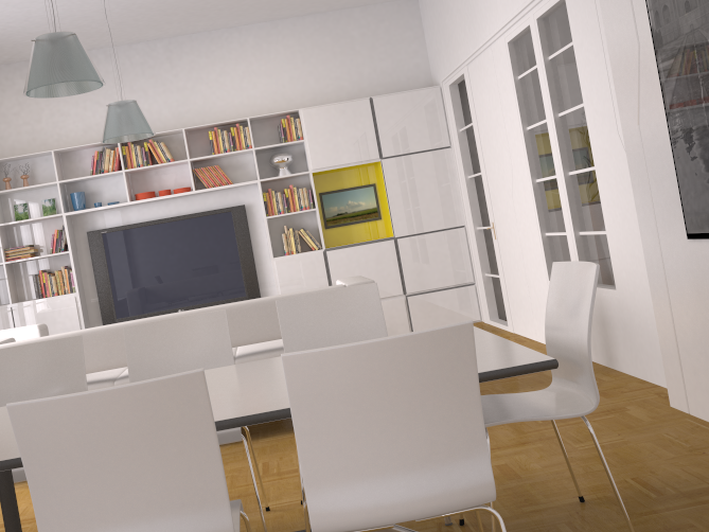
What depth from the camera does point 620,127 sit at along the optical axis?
534 centimetres

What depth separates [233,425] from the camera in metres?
2.67

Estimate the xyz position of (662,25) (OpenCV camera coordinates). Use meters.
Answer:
(1.37, -1.07, 4.20)

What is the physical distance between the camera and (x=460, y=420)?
237 cm

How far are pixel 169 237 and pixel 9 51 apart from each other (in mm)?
2444

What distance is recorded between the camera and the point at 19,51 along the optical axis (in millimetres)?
9197

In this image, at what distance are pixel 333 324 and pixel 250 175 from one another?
575 centimetres

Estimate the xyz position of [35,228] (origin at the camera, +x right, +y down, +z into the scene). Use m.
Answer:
(-3.32, -0.39, 9.62)

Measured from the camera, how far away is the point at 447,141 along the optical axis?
31.9 feet

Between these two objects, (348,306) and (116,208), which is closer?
(348,306)

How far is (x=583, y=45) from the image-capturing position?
18.5 ft

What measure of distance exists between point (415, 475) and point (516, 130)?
17.5ft

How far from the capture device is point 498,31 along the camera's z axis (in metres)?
7.21

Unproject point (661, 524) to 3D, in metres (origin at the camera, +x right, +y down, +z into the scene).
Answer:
(1.06, 0.89, 3.35)

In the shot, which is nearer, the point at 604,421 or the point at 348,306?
the point at 348,306

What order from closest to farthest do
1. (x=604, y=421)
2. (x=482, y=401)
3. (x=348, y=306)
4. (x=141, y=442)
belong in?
(x=141, y=442), (x=482, y=401), (x=348, y=306), (x=604, y=421)

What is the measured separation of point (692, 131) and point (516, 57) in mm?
3196

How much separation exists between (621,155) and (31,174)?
6.45 meters

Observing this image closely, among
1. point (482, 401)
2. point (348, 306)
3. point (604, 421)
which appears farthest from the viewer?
point (604, 421)

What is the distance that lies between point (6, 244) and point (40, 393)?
5.84m

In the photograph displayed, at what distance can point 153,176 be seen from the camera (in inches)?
383

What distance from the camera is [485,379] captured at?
2740 millimetres
